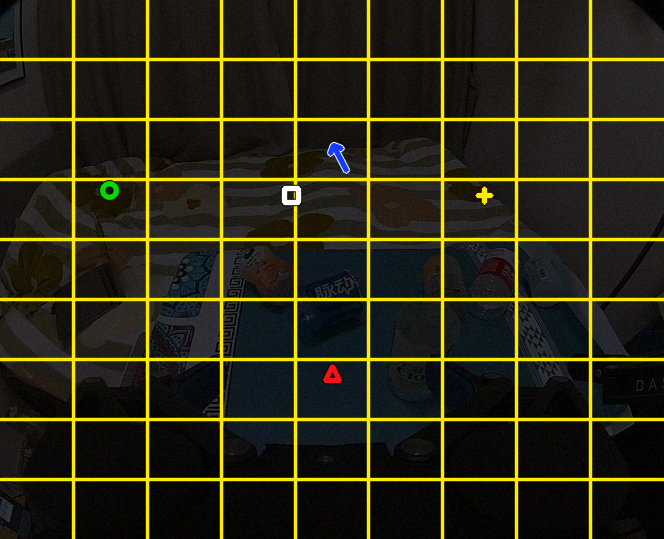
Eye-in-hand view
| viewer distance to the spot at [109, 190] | 104.6 centimetres |
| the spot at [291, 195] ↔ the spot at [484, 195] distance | 70.8 centimetres |
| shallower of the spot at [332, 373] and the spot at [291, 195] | the spot at [332, 373] |
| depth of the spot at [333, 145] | 147.5 centimetres |
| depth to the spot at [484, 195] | 100.5 centimetres |
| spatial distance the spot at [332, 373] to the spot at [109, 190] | 127.3 centimetres |
